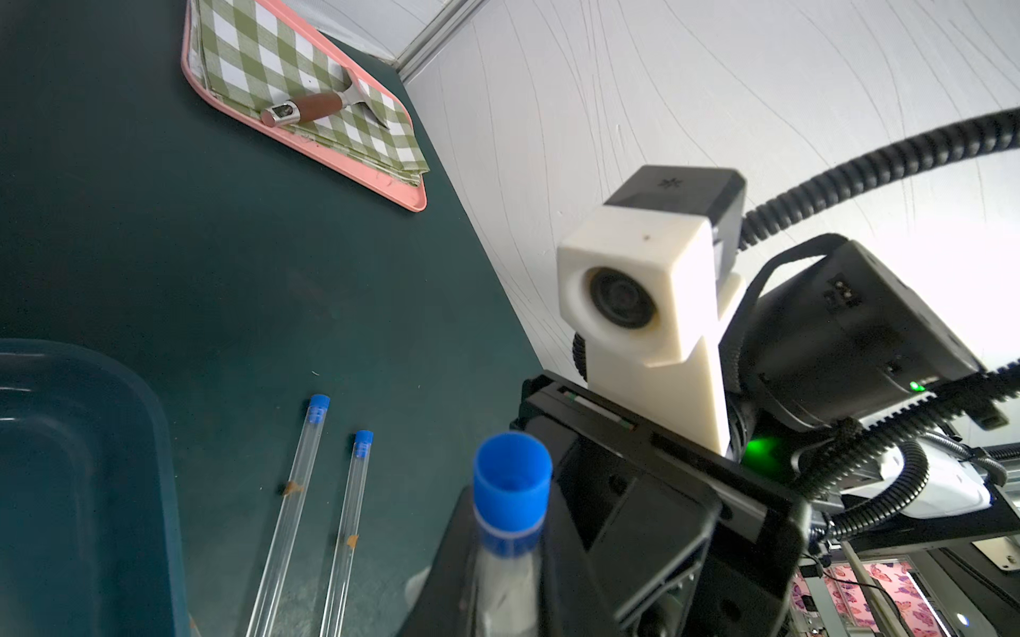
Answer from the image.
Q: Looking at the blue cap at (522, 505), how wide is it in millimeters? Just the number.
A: 14
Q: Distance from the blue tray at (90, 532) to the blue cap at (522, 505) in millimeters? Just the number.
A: 262
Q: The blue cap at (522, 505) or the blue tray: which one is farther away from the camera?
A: blue tray
